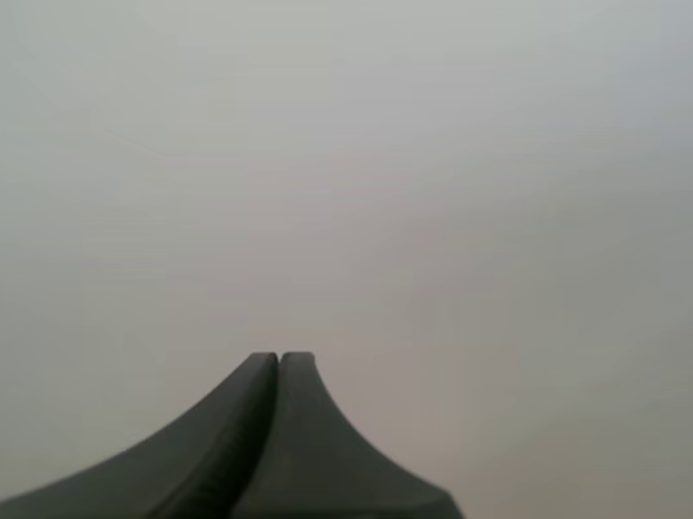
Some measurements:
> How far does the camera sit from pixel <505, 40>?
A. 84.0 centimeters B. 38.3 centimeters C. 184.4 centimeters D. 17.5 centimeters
B
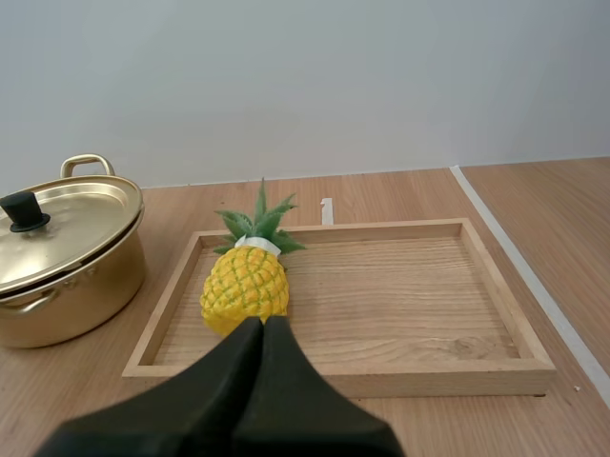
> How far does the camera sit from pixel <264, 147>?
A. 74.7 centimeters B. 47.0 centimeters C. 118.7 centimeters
B
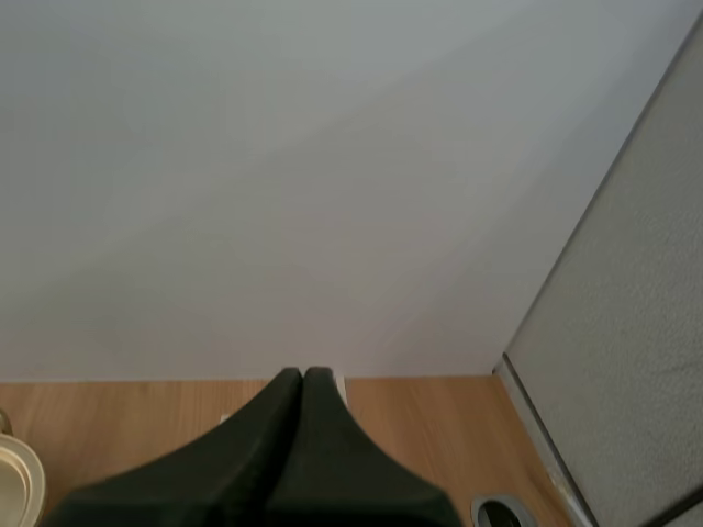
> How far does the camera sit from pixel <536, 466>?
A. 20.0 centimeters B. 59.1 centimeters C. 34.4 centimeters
B
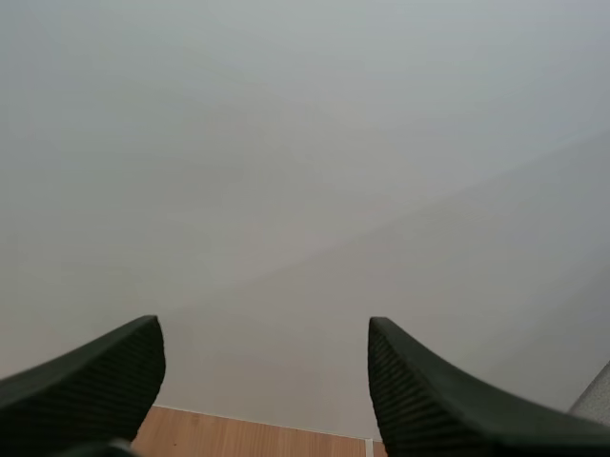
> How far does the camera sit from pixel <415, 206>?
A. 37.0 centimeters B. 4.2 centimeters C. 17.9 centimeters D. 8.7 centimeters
A
